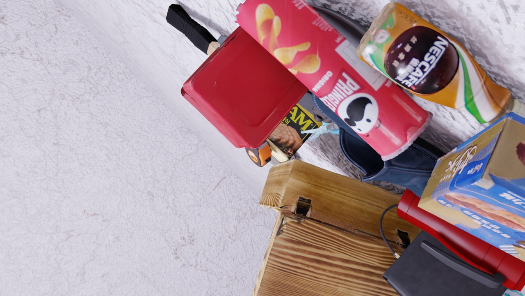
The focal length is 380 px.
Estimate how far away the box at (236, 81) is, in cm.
51.0
